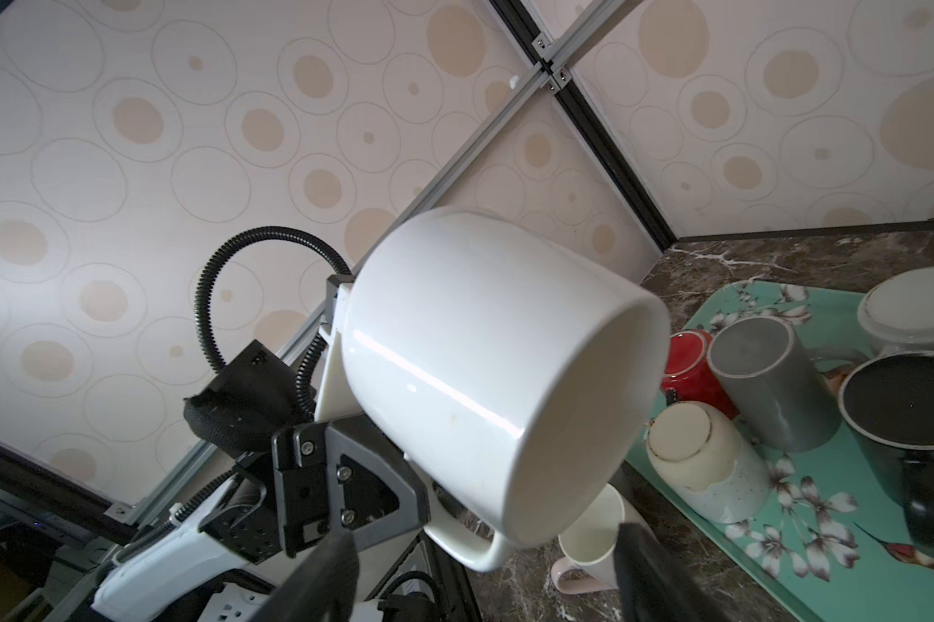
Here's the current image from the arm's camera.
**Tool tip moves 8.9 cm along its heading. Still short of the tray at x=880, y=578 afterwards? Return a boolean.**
true

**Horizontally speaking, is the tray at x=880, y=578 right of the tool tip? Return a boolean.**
true

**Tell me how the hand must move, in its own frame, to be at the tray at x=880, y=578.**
right by 30.4 cm, down by 20.2 cm, forward by 11.2 cm

